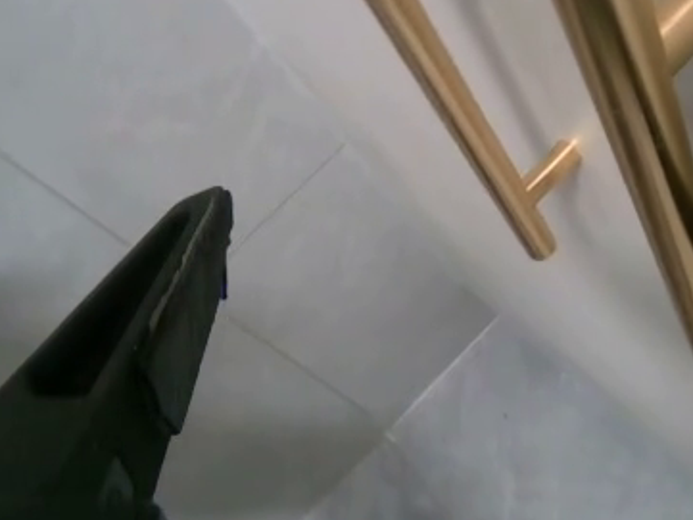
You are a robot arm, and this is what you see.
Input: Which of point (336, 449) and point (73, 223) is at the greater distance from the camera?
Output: point (336, 449)
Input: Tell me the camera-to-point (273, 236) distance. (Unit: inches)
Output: 24.6
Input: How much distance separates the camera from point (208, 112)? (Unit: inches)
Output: 21.2
